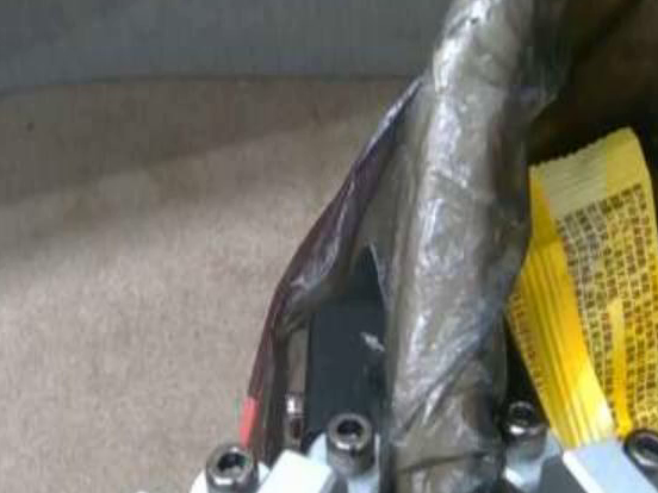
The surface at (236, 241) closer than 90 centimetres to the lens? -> yes
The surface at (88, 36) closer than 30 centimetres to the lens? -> no
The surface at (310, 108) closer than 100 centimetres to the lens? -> yes
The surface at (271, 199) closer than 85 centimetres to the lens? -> yes
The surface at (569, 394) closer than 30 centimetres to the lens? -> yes
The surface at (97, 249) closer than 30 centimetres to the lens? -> no
